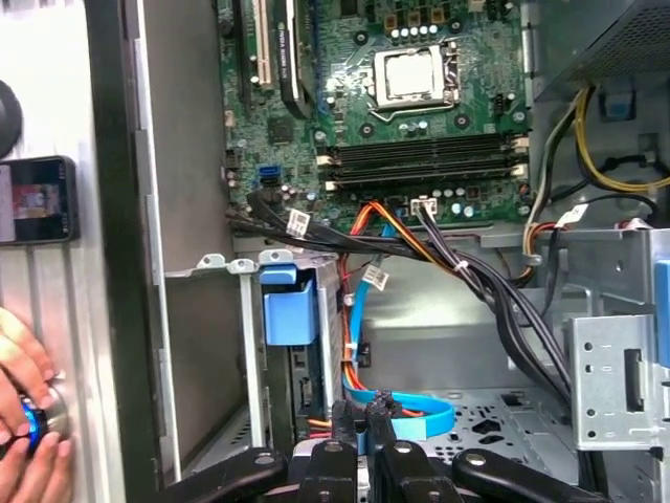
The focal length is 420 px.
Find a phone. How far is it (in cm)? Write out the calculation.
Pixel: (38, 189)
Endpoints: (34, 158), (40, 243)
Span in pixels = sqrt((40 - 34)^2 + (243 - 158)^2) = 85 px
Physical span: about 7.9 cm
Distance = focal length * physical span / span in pixels = 420 * 7.9 / 85 = 39.0 cm
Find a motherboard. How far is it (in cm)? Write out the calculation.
Pixel: (389, 102)
Endpoints: (224, 115), (528, 115)
Span in pixels = 528 - 224 = 304 px
Physical span: about 24.7 cm
Distance = focal length * physical span / span in pixels = 420 * 24.7 / 304 = 34.1 cm
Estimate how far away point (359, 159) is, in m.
0.330
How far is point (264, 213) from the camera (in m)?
0.292
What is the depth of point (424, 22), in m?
0.329
